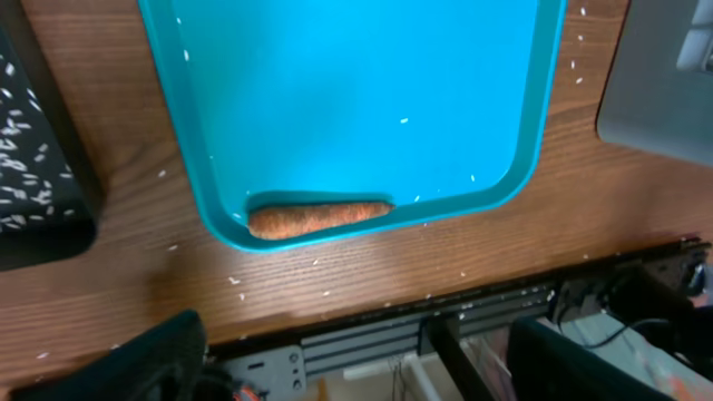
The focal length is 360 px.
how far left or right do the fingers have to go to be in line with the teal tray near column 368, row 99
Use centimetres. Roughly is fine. Right: 1 cm.
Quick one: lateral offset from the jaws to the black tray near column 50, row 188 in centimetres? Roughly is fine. Left: 22 cm.
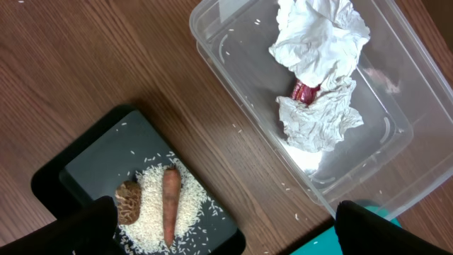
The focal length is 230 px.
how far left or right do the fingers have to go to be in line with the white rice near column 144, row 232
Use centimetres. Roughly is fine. Left: 13 cm.
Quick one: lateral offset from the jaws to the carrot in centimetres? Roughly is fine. Left: 8 cm.
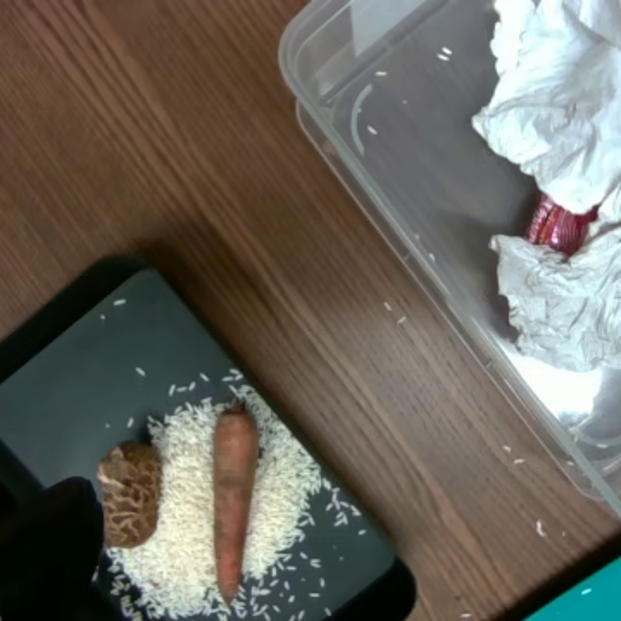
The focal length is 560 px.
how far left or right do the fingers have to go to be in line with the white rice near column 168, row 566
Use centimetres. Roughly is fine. Left: 13 cm.
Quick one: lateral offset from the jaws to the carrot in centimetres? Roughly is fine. Left: 8 cm.
